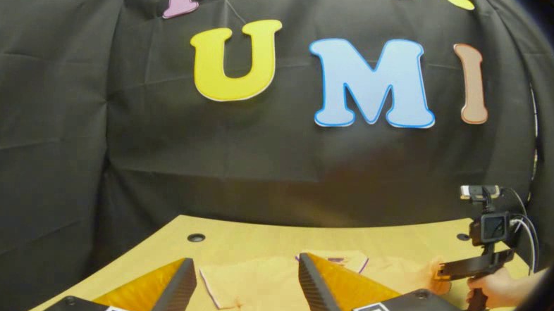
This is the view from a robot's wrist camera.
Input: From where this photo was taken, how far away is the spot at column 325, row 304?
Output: 0.082 meters
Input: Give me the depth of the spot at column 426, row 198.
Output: 0.669 meters
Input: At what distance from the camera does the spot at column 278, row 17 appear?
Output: 0.728 meters
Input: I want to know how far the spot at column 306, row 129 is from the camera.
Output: 0.722 meters
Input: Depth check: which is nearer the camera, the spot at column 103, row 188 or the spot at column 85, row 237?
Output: the spot at column 85, row 237
